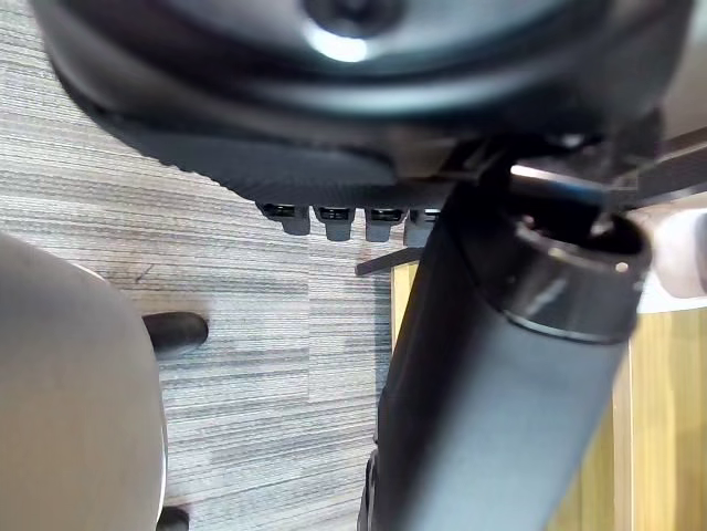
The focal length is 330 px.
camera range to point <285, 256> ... 599 millimetres
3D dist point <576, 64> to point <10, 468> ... 198 millimetres
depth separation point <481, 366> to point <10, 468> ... 74 millimetres
